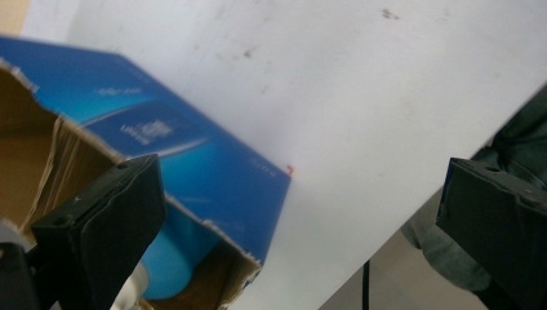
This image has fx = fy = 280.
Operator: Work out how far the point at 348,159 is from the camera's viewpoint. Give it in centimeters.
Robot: ~31.5cm
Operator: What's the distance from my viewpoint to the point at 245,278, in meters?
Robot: ~0.179m
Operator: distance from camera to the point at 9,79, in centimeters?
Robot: ~23.9cm
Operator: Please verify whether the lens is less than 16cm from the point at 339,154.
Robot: No
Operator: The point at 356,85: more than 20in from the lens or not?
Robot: No
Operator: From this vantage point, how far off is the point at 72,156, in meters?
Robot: ~0.193m
